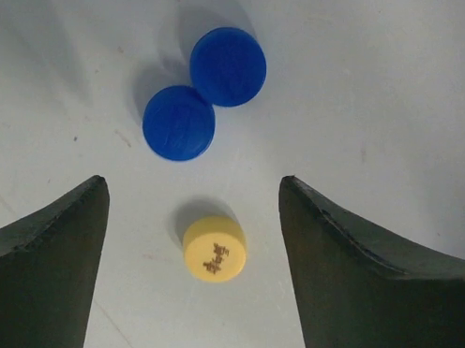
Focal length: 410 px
Question: How much further along its pointing direction must the tool tip go to reach the level of the small blue cap at (178, 123)?
Answer: About 2.9 cm, forward only.

Question: What's the lateral misalignment of the small blue cap at (178, 123) relative to the jaws?
Answer: Close to 0.6 cm left.

Question: Estimate the straight-line distance from the gripper tips to the yellow cap at (215, 240).
Answer: Around 4.4 cm, I'd say.

